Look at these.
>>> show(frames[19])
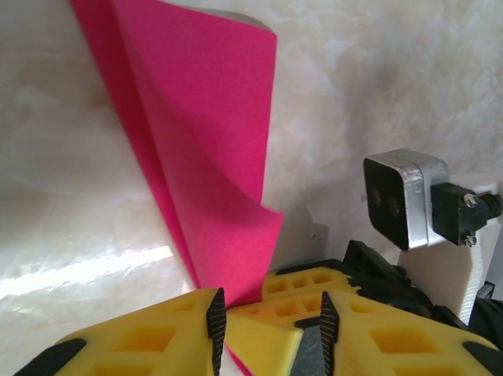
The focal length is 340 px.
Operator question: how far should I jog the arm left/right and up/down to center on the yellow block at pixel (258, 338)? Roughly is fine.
1cm to the left, 5cm down
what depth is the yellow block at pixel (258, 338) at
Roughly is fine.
About 15cm
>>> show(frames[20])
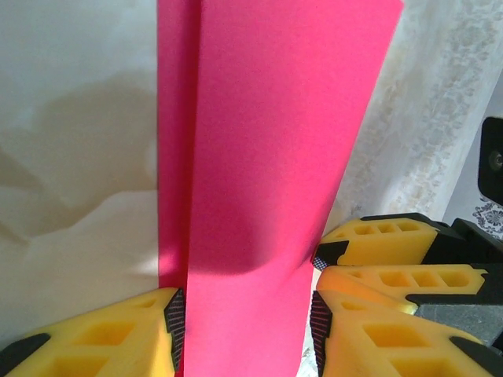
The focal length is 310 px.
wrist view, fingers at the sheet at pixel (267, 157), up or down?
Up
